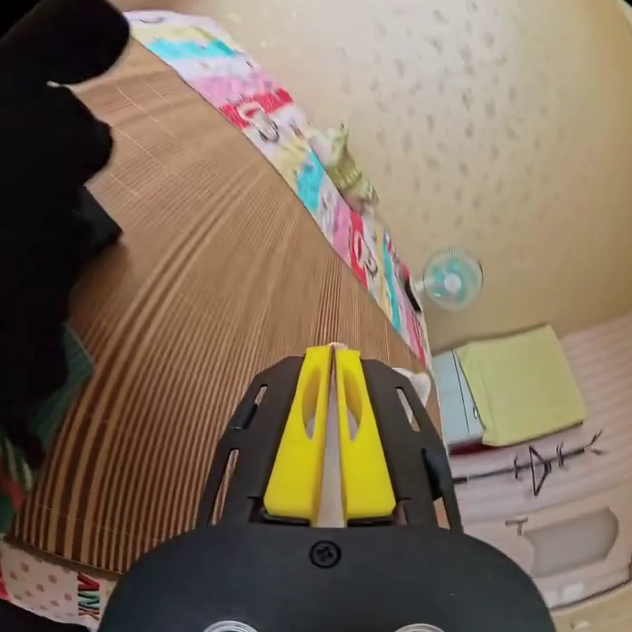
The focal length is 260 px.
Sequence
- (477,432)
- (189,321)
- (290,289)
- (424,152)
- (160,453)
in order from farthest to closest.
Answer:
(477,432), (424,152), (290,289), (189,321), (160,453)

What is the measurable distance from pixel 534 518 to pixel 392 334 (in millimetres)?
2524

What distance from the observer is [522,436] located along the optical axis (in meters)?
1.836

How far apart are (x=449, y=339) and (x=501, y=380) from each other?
754mm

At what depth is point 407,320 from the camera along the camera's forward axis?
1.557m

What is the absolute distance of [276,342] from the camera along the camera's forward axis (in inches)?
21.15

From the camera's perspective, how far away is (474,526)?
173.3 centimetres

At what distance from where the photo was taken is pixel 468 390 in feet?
7.653

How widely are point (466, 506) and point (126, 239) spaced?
334.2 cm

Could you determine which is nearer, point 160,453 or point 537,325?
point 160,453

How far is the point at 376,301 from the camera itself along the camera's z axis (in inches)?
46.79

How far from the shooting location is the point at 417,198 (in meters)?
1.709

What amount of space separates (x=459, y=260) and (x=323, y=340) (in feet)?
4.817

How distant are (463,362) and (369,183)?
2146mm

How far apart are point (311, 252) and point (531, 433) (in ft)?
8.923

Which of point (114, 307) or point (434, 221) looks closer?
point (114, 307)

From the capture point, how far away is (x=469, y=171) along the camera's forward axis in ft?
4.853

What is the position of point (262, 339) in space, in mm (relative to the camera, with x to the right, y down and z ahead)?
(-107, 45, 509)

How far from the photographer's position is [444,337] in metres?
2.648

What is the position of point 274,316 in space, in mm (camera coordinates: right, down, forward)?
(-91, 0, 564)

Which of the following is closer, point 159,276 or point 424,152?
point 159,276

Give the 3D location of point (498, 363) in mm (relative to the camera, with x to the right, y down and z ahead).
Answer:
(2007, 469, 2350)

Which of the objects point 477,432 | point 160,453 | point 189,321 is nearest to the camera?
point 160,453
